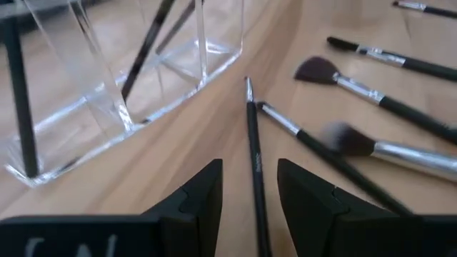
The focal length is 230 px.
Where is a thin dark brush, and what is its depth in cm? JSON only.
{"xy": [316, 71], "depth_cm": 18.9}
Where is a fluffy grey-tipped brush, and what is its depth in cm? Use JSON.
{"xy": [343, 138], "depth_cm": 12.9}
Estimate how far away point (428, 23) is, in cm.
26.0
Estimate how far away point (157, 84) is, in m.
0.18
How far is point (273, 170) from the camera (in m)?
0.13
